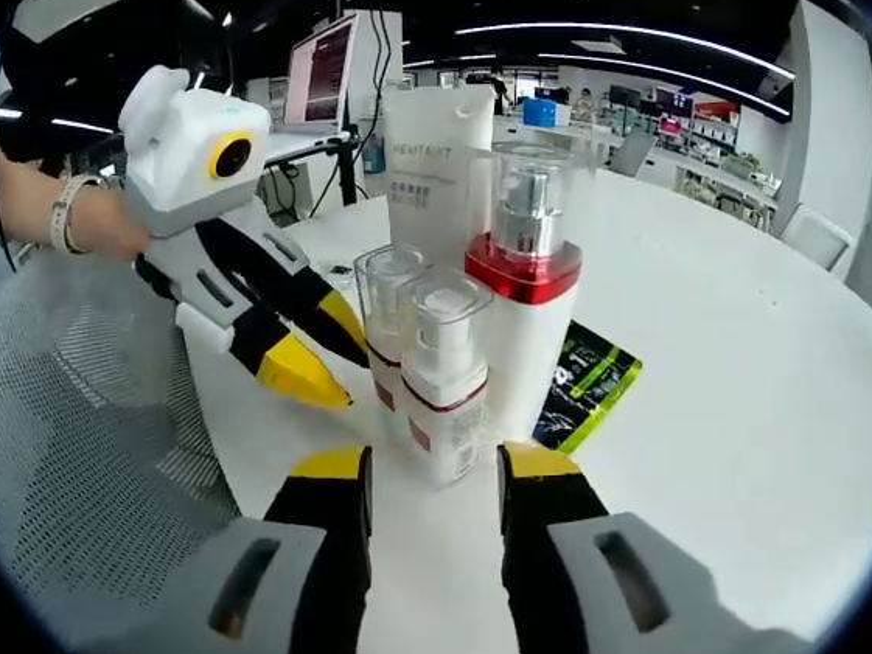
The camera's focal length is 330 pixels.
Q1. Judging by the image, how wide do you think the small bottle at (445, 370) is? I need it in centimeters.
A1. 3.3

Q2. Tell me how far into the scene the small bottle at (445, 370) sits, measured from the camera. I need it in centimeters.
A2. 11.2

